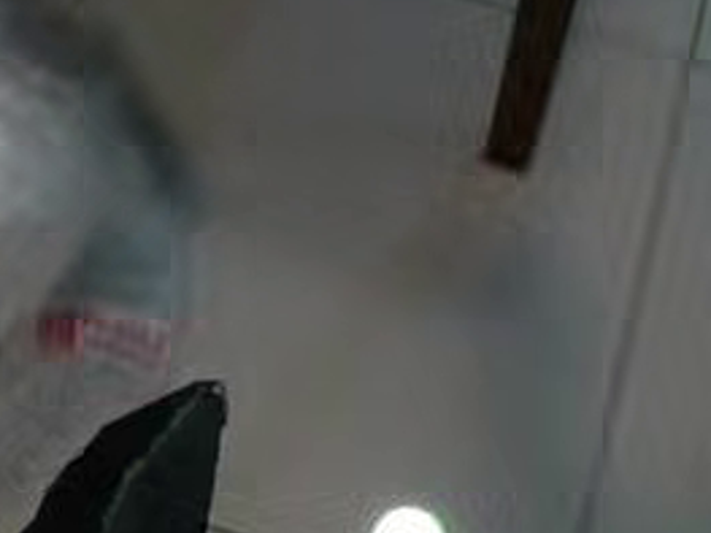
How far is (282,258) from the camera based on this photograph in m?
0.939

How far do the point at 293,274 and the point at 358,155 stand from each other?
0.432 ft

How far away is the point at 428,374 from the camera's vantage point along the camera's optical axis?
897 millimetres

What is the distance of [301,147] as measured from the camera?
991mm

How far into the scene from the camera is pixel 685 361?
0.903 m

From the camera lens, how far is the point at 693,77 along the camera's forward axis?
104.4cm

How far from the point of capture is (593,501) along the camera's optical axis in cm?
84.9

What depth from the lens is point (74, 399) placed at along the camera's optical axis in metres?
0.810

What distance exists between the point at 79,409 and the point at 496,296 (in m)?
0.344

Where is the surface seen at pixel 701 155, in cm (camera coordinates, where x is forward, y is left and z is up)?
(100.2, -31.9, 10.2)

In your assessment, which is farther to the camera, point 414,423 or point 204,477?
point 414,423

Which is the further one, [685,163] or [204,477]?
[685,163]

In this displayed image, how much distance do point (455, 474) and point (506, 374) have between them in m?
0.095

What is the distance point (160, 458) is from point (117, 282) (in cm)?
75.6

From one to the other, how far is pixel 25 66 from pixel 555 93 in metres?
0.526

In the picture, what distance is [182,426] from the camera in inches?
4.08

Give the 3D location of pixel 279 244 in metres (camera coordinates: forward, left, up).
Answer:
(0.946, 0.062, 0.018)

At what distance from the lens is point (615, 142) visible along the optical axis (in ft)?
3.304

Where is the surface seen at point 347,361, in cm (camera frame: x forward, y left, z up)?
(90.0, 0.5, -7.7)

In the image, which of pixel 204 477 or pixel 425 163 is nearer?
pixel 204 477

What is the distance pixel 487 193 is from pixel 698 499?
1.036ft
